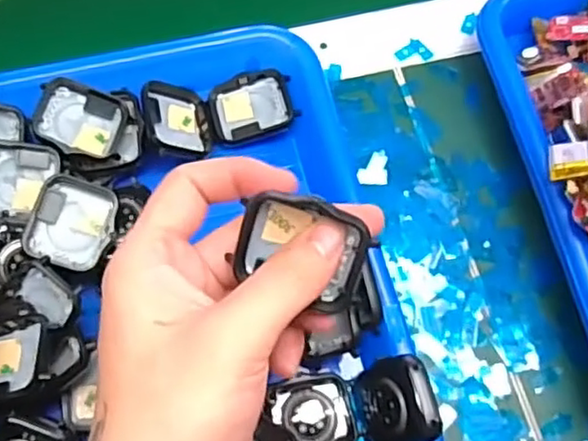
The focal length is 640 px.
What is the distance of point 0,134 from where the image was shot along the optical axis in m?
0.330

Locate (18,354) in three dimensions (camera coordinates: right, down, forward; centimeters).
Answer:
(-12.1, 5.9, 27.4)

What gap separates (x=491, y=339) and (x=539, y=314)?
3.0 cm

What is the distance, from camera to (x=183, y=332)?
0.196 m

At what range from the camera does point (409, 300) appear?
1.099 feet

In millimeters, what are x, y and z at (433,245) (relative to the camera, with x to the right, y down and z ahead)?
(73, 13, 345)

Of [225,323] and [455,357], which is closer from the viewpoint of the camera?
[225,323]

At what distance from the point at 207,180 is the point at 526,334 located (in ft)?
0.633

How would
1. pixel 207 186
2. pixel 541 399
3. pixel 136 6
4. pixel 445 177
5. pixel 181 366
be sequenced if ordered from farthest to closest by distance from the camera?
1. pixel 136 6
2. pixel 445 177
3. pixel 541 399
4. pixel 207 186
5. pixel 181 366

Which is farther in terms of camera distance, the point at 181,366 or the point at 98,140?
the point at 98,140

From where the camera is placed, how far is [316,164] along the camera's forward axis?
0.337 m

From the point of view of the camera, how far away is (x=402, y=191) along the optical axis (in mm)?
355

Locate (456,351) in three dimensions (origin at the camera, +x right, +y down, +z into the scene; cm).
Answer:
(8.1, 6.6, 32.8)

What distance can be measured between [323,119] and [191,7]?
0.241 metres

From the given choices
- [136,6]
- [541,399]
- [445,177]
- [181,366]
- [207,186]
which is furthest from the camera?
[136,6]

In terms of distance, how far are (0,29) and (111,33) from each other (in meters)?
0.087

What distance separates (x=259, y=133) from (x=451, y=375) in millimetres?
159

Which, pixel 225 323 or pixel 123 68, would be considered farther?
pixel 123 68

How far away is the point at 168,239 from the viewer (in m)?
0.222

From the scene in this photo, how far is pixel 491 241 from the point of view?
1.150ft

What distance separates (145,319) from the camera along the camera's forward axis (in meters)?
0.202

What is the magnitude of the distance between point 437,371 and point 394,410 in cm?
5.0

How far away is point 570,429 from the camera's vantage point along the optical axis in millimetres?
317
